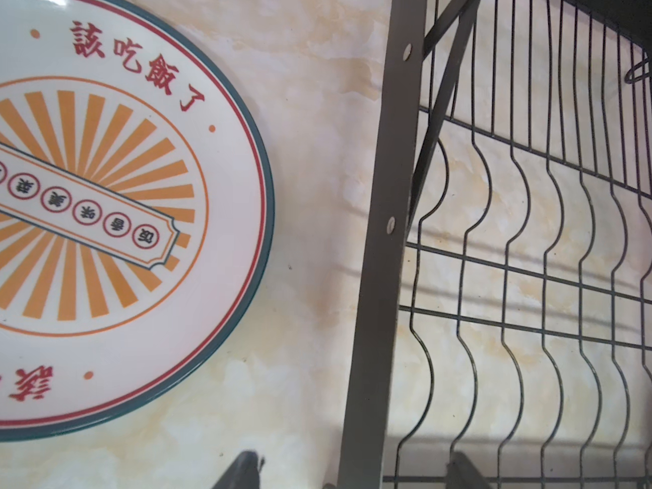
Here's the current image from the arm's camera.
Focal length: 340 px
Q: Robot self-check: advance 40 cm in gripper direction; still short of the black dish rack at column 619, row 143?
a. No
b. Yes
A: a
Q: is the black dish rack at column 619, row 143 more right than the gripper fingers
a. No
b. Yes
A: b
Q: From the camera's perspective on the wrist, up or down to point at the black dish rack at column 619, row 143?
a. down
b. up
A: b
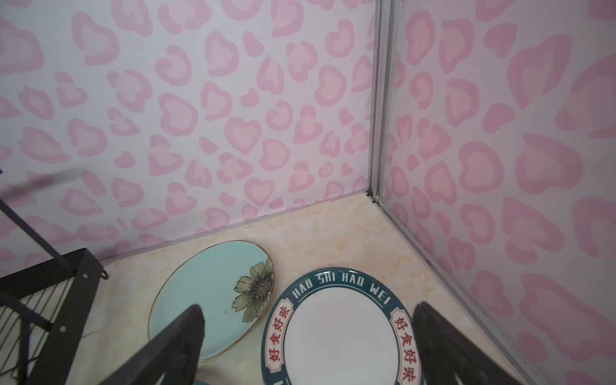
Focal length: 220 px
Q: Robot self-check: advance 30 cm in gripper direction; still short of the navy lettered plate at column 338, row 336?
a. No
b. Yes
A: a
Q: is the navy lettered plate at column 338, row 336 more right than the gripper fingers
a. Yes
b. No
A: a
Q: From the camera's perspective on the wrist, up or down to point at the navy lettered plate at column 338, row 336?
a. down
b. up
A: a
